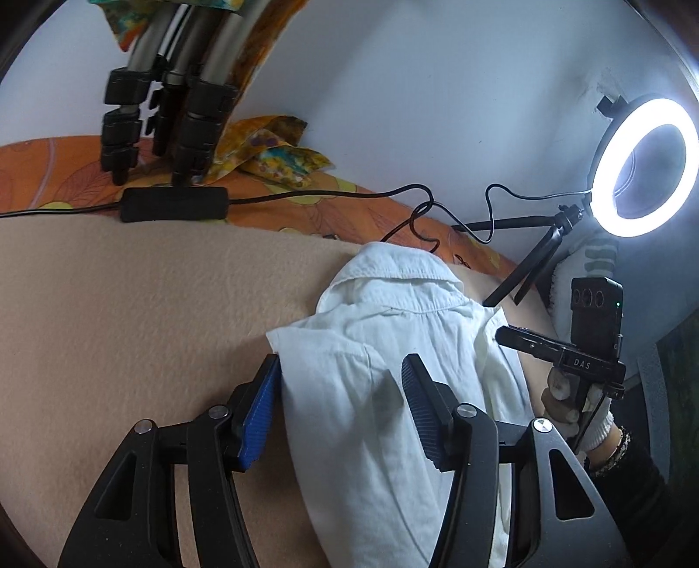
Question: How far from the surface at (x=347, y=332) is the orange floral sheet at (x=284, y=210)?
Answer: 9.9 centimeters

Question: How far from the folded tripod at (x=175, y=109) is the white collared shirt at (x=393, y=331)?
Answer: 19.7 centimeters

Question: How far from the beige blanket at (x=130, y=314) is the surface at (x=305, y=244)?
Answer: 11.5 centimeters

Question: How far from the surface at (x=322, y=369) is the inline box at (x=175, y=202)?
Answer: 12.0 centimeters

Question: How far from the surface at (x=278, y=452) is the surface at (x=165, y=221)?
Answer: 13.1 centimeters

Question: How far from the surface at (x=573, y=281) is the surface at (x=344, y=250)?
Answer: 28.9 centimeters

